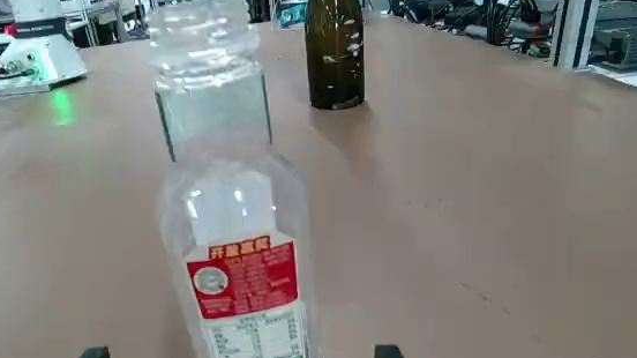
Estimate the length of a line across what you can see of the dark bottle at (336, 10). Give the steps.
True span ≈ 7.5 cm
Endpoints: (307, 11), (360, 10)
Apparent span = √((360 - 307)² + (11 - 10)²) = 53 px
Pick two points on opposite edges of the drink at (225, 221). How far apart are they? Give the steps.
True span ≈ 5.7 cm
Endpoints: (160, 228), (307, 214)
Apparent span = √((307 - 160)² + (228 - 214)²) = 148 px
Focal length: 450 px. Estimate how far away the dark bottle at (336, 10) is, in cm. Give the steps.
Distance from the camera = focal length · true span / apparent span = 450 · 7.5 / 53 = 63.7 cm
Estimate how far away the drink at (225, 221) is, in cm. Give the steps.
Distance from the camera = focal length · true span / apparent span = 450 · 5.7 / 148 = 17.3 cm
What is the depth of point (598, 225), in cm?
34.7
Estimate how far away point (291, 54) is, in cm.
110.3
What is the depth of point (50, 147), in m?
0.67
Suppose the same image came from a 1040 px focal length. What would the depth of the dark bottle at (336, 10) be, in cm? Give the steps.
Distance from the camera = focal length · true span / apparent span = 1040 · 7.5 / 53 = 147.2 cm
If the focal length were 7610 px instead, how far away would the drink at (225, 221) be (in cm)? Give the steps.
Distance from the camera = focal length · true span / apparent span = 7610 · 5.7 / 148 = 293.1 cm
